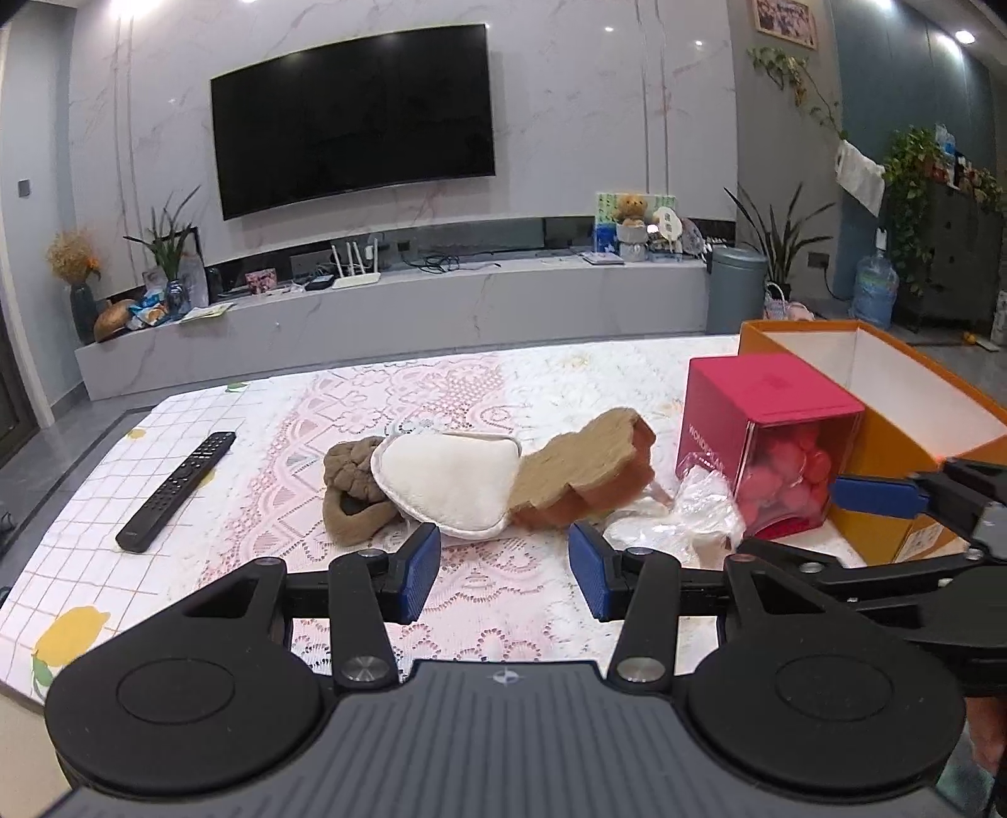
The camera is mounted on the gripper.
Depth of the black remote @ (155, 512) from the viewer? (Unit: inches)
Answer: 15.6 in
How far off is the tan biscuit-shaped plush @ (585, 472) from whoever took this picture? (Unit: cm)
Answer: 32.5 cm
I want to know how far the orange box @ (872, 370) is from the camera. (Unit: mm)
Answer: 461 mm
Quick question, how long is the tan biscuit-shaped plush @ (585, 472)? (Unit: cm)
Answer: 12.4 cm
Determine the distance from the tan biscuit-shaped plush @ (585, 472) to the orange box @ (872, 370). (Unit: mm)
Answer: 445 mm
